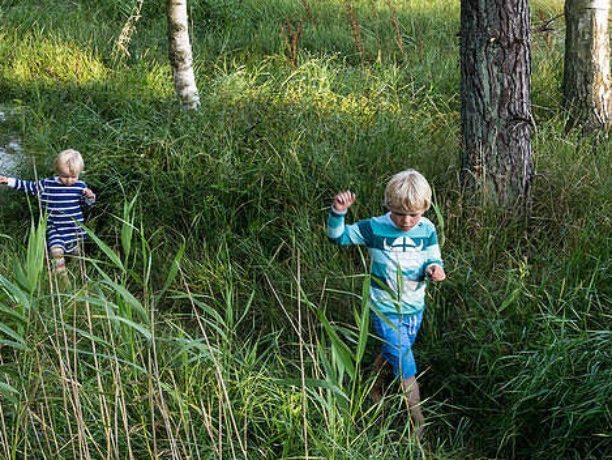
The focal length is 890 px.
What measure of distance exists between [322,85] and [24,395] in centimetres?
449

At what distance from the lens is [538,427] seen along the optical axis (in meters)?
4.07

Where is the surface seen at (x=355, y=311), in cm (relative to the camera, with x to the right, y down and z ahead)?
(25, 40, 443)

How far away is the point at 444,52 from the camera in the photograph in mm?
8858

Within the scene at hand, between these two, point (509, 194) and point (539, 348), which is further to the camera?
point (509, 194)

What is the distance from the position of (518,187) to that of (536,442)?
1.66 meters

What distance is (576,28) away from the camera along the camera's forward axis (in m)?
6.72

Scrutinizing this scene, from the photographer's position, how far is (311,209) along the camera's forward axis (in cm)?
558

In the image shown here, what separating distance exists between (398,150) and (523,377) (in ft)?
7.43

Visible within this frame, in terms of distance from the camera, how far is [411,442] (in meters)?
3.52

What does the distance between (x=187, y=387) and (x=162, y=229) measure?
1888mm

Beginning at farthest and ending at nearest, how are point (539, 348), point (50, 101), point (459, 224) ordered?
point (50, 101) > point (459, 224) > point (539, 348)

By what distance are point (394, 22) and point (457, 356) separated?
4.74m

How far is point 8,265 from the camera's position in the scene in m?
4.23

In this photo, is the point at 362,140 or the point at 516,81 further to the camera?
the point at 362,140

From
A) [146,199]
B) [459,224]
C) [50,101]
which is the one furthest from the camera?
[50,101]

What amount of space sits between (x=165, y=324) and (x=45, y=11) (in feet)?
23.2

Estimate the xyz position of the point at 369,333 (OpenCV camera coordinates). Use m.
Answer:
(0.31, 0.49, 4.28)

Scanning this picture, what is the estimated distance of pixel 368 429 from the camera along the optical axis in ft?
12.2

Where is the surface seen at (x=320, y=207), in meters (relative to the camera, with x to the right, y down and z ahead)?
(0.10, -0.14, 5.63)

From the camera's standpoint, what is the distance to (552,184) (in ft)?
17.3

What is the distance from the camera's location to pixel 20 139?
767 cm

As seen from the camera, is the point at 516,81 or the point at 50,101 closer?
the point at 516,81
